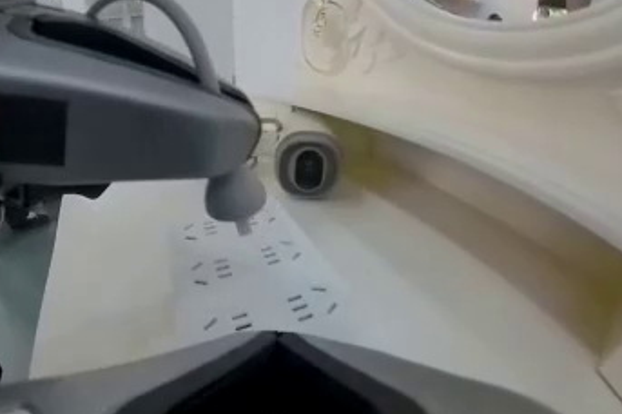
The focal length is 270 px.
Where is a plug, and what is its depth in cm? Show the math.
Position in the image: (234, 198)
Opposite edges: (220, 220), (252, 167)
Size in the image = √((252 - 220)² + (220 - 167)²) = 62 px
Actual size ≈ 2.5 cm
Distance = focal length · actual size / size in the image = 270 · 2.5 / 62 = 10.9 cm
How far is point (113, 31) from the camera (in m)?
0.093
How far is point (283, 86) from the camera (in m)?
0.613
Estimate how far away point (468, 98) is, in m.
0.242
